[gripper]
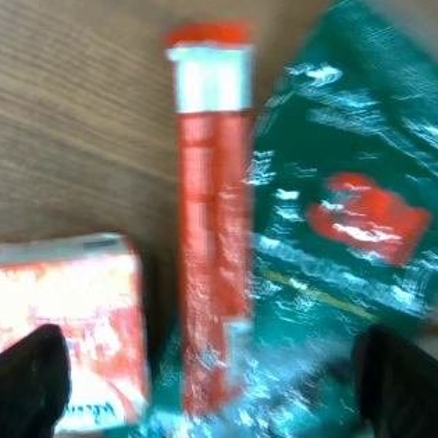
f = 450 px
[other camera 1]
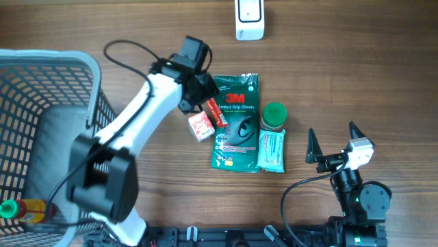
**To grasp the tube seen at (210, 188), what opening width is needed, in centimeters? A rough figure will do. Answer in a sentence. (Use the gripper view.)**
The physical width of the tube seen at (210, 188) comes out to 3 cm.

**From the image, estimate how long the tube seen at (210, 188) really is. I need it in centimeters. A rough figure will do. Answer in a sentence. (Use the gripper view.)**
Taking its longest dimension, the tube seen at (210, 188) measures about 15 cm.

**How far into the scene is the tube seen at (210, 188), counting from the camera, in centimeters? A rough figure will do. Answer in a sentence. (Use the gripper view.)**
The picture puts the tube seen at (210, 188) at a depth of 16 cm.

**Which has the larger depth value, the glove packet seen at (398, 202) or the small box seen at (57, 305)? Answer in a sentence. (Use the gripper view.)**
Depth comparison of the glove packet seen at (398, 202) and the small box seen at (57, 305): the farther is the glove packet.

